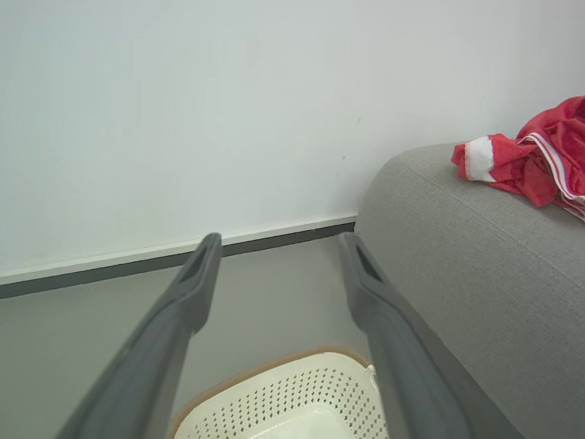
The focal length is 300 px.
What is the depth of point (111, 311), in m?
0.608
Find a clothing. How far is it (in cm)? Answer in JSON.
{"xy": [574, 163], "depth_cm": 39.5}
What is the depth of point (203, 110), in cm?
54.0
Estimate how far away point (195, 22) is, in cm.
45.8
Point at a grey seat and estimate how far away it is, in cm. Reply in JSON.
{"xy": [534, 288], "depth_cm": 38.3}
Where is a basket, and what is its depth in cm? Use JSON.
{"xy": [311, 398], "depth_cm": 49.5}
